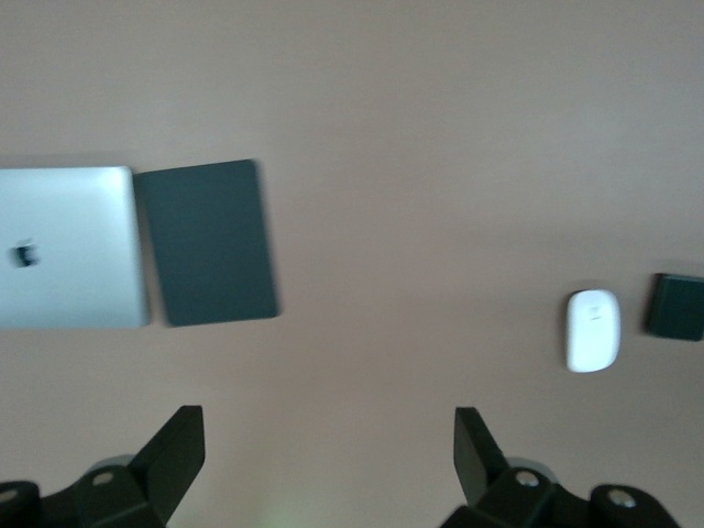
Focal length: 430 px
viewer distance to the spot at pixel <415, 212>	545 millimetres
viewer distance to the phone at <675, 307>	552 millimetres
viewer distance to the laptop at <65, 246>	553 millimetres
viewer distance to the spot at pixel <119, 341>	587 millimetres
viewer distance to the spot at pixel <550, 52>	506 millimetres
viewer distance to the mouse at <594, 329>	547 millimetres
